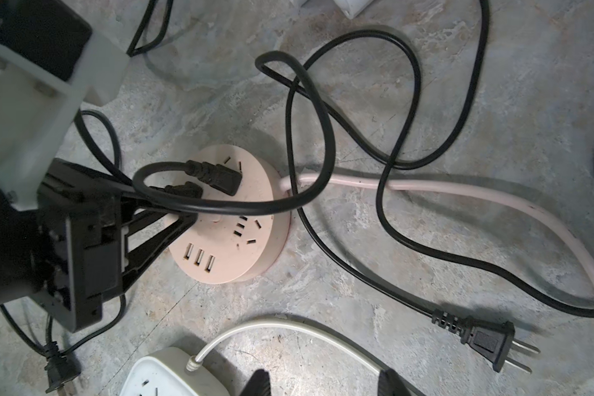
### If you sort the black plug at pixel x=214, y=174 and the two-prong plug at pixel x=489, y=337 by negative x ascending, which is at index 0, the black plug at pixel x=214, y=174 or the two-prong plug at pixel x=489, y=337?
The two-prong plug

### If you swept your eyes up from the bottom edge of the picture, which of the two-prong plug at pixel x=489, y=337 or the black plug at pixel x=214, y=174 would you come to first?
The two-prong plug

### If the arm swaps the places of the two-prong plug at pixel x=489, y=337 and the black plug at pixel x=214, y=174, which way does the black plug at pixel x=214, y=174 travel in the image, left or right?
Right

